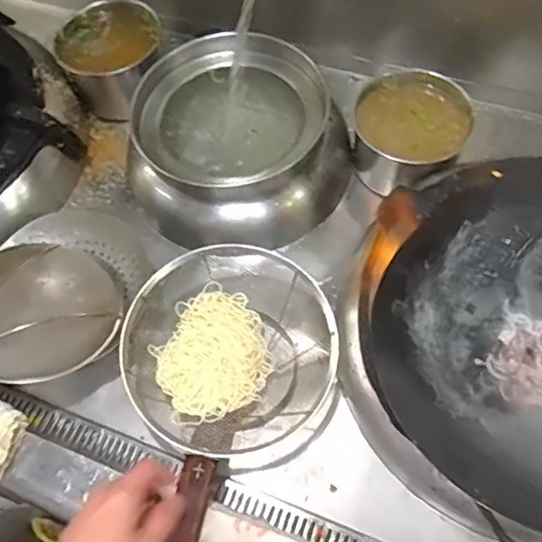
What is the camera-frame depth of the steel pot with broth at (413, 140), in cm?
96.3
